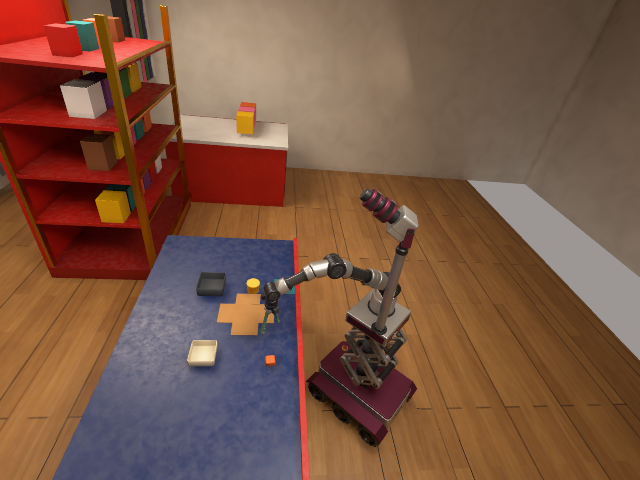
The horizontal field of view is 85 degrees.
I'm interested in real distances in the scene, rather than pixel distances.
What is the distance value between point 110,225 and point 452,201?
4.686 m

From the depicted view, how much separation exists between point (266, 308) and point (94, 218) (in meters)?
2.173

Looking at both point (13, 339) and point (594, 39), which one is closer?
point (13, 339)

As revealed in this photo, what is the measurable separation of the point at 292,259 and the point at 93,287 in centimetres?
201.2

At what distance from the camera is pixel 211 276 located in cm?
229.6

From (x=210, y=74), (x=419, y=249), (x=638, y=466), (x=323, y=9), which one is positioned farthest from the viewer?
(x=210, y=74)

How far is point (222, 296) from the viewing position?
219.9cm

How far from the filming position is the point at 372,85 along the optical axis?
5208 mm

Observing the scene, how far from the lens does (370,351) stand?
2.209 m

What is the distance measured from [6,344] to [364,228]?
3.669m

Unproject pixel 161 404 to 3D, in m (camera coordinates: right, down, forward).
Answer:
(-0.735, 0.763, 1.606)

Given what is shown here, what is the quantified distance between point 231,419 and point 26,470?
1.462 metres

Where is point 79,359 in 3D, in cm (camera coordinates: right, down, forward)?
(-181.2, 90.0, 261.0)

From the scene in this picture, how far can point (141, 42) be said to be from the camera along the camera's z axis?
324.6 centimetres

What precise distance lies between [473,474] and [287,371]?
1.516 meters

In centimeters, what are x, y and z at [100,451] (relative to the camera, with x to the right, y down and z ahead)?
(-90.2, 86.9, 142.3)

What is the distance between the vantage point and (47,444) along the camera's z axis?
2.131 m

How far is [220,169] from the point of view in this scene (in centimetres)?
438.4

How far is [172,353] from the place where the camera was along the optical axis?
1828 mm

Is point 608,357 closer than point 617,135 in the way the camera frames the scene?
Yes

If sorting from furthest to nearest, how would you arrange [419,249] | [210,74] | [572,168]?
[572,168], [210,74], [419,249]

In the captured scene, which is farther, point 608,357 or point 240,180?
point 240,180

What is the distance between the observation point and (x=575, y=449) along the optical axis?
2480mm
